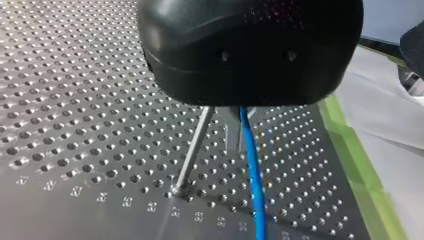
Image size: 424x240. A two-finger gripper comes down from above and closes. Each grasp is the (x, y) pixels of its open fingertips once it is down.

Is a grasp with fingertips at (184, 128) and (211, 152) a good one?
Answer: Yes

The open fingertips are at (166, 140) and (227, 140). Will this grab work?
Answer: Yes

